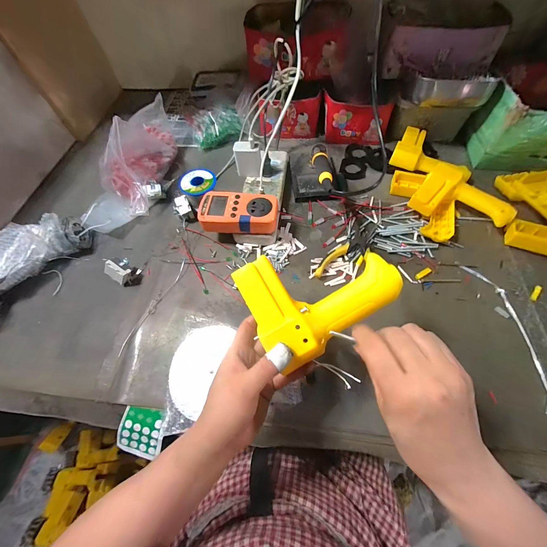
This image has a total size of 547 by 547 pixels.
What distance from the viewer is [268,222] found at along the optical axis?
40.3 centimetres

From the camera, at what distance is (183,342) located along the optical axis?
14.28 inches

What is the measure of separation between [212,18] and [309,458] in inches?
35.36

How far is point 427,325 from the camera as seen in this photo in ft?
1.259

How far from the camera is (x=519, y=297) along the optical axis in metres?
0.389

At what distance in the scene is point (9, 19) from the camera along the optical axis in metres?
0.453

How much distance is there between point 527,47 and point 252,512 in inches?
37.51

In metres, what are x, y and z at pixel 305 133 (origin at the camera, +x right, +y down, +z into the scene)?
(0.075, -0.323, 0.581)

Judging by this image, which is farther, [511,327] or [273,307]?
[511,327]

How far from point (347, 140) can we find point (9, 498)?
4.992ft

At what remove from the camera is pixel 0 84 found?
18.35 inches

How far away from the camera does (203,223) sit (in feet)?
1.347

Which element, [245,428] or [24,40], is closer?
[245,428]

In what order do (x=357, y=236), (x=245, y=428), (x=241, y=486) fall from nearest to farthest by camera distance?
(x=245, y=428)
(x=241, y=486)
(x=357, y=236)

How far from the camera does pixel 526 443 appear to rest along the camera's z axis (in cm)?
30.4

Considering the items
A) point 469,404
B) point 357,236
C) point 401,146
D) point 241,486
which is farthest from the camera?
point 401,146

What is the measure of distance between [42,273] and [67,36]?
0.523 meters

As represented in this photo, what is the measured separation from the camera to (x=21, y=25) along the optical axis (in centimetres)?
46.8

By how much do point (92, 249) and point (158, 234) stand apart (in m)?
0.125

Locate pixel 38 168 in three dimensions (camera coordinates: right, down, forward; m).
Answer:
(-0.515, -0.230, 0.554)

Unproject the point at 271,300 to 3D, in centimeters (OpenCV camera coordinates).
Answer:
(-0.2, 2.7, 25.5)

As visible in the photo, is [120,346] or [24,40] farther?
[24,40]

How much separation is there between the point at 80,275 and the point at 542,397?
0.719m
